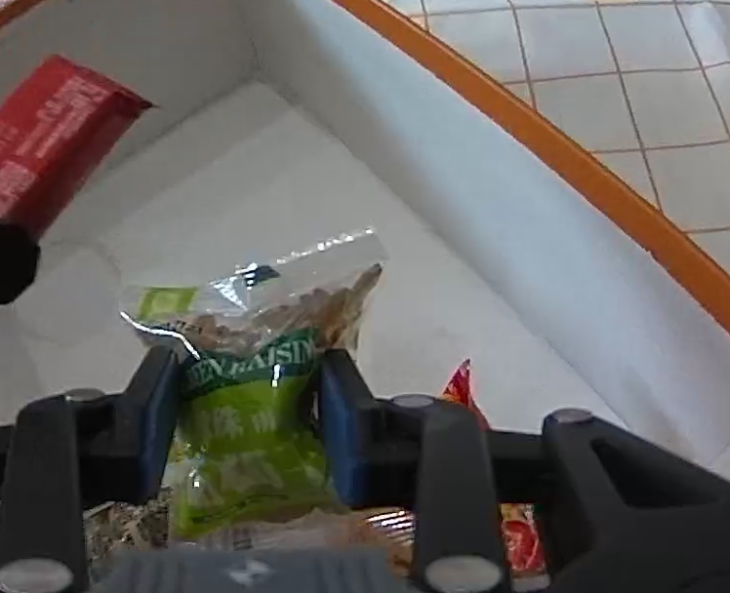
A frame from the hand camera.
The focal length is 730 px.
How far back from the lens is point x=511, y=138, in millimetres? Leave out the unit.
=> 216
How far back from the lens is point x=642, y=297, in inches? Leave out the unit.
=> 8.1
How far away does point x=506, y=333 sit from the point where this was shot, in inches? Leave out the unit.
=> 11.6
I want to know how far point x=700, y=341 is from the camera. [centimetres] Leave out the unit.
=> 19.2
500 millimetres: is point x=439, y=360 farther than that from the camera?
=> No.
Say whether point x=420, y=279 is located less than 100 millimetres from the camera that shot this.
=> No.
